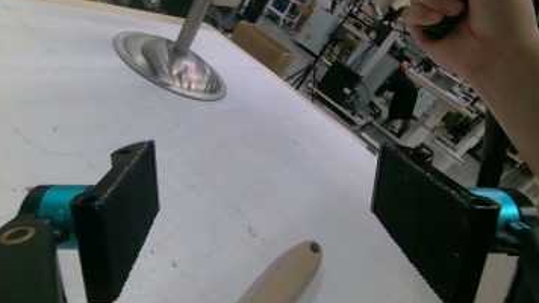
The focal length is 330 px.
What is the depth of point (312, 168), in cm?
38.6
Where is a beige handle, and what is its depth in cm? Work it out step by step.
Location: (291, 271)
Endpoints: (263, 279), (291, 302)
Span in the image = √((291 - 263)² + (302 - 279)²) = 36 px
Real span ≈ 2.1 cm
Depth = focal length · real span / span in the image = 330 · 2.1 / 36 = 19.2 cm
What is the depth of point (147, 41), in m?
0.407
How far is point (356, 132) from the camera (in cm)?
291.4
